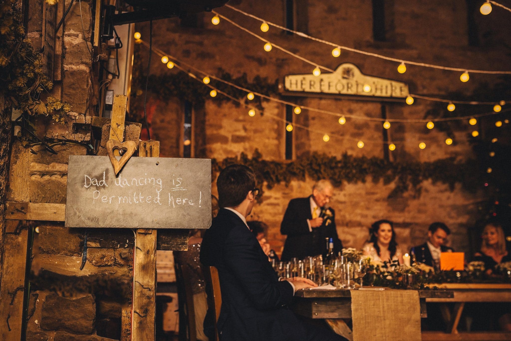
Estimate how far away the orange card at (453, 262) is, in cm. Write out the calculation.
Opposite edges: (440, 260), (464, 260)
Physical span: about 22.6 cm
Span in the image = 464 - 440 = 24 px
Focal length: about 460 px
Depth = focal length * physical span / span in the image = 460 * 22.6 / 24 = 433.2 cm
